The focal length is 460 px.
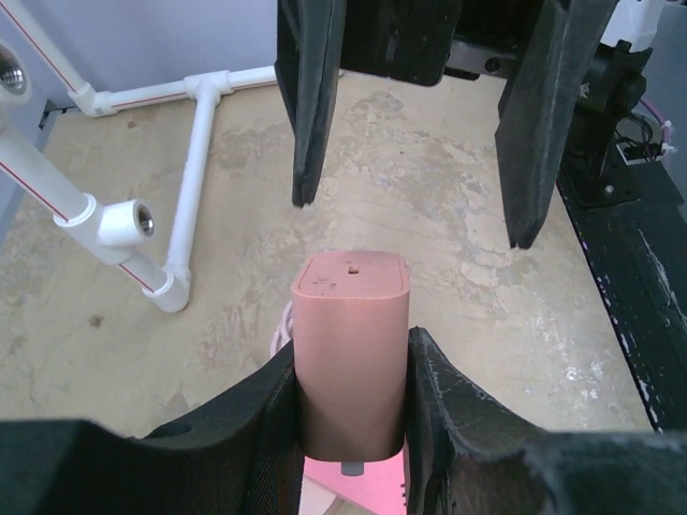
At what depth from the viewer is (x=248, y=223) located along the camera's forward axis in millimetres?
577

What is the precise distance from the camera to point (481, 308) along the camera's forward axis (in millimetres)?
459

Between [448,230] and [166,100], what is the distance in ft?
1.599

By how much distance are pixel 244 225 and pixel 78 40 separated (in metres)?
0.429

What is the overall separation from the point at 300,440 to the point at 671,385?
1.349 feet

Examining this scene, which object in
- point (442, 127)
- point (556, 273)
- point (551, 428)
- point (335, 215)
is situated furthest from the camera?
point (442, 127)

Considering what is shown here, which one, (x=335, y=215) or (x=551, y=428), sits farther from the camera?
(x=335, y=215)

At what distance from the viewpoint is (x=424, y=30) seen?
0.157 metres

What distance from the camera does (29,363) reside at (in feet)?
1.725

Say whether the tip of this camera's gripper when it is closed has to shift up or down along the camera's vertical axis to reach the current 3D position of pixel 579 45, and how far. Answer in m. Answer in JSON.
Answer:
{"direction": "up", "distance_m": 0.078}

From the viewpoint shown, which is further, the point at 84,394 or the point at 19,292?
the point at 19,292

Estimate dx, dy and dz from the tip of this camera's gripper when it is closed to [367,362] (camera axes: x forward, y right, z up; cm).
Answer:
(-4.8, -0.2, 0.3)

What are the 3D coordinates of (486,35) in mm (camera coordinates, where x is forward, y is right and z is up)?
(165, 53, 82)

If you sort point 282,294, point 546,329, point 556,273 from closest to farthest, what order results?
point 546,329 < point 556,273 < point 282,294

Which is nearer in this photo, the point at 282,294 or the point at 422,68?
the point at 422,68

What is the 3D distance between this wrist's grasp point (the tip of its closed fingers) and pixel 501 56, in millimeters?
112

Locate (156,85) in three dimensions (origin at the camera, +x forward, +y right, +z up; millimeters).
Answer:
(801, -309, 287)

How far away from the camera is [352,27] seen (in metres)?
0.161

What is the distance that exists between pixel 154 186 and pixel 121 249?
25.3 centimetres

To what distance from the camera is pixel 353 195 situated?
0.572m

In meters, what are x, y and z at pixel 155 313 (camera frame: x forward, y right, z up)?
(0.530, -0.206, -0.062)

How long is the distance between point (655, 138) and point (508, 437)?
0.600m

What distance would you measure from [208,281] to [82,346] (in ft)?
0.484

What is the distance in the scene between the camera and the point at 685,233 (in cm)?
45.0

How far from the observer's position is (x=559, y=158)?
11.0 centimetres

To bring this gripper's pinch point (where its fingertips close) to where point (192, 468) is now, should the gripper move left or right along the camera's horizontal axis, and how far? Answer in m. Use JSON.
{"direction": "left", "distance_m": 0.024}

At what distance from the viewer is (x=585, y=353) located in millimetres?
414
